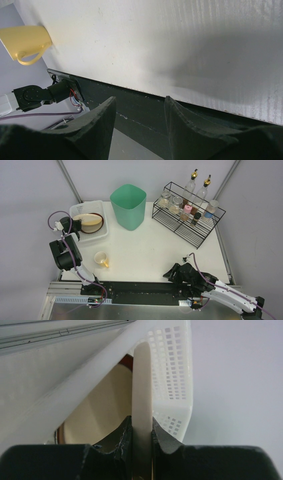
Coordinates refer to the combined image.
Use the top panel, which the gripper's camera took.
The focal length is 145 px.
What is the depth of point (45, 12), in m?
0.356
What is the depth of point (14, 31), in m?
0.358
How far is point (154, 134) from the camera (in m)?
0.234
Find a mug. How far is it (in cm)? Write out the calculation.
Location: (25, 40)
Edges: (26, 25), (26, 65)
Apparent span = 65 - 25 = 40 px
True span ≈ 10.9 cm
Distance from the camera = focal length · true span / apparent span = 145 · 10.9 / 40 = 39.5 cm
